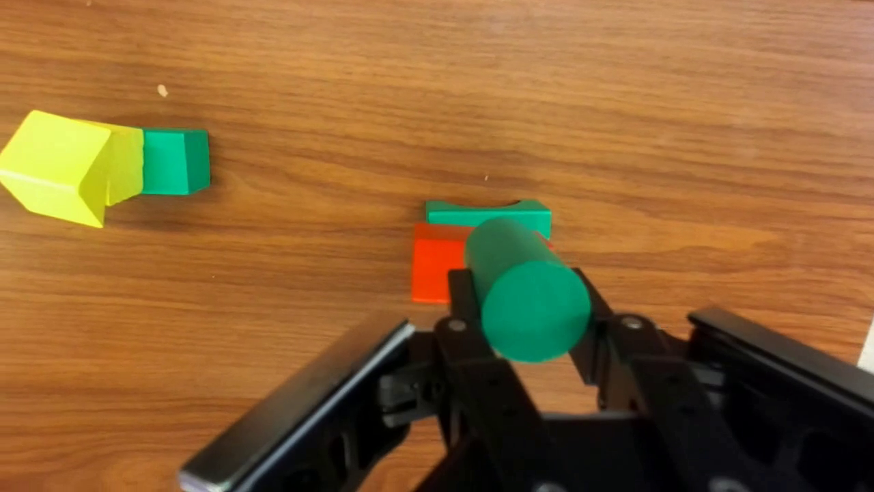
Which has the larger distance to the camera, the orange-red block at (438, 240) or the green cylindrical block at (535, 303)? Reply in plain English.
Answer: Probably the orange-red block.
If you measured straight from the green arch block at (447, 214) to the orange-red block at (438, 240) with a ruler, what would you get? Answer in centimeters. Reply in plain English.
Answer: Around 3.3cm.
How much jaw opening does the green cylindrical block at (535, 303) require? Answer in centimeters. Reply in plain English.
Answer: That'd be about 2.8cm.
